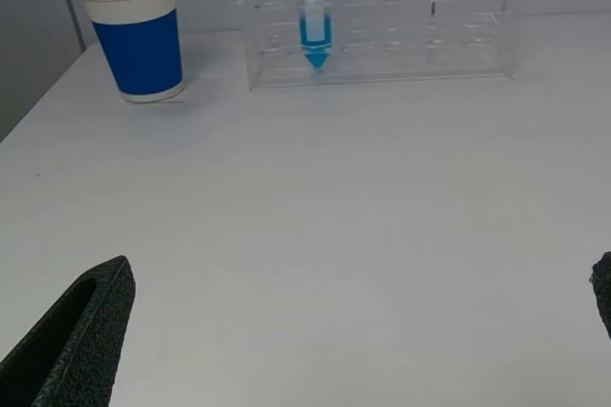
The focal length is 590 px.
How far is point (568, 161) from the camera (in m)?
0.407
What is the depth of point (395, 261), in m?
0.334
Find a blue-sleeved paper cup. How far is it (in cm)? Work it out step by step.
Position in the image: (140, 35)
Endpoints: (98, 38), (178, 32)
Apparent size = √((178 - 98)² + (38 - 32)²) = 80 px
Physical size ≈ 6.6 cm
Depth = focal length × physical size / apparent size = 590 × 6.6 / 80 = 48.7 cm
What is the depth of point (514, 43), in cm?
54.4
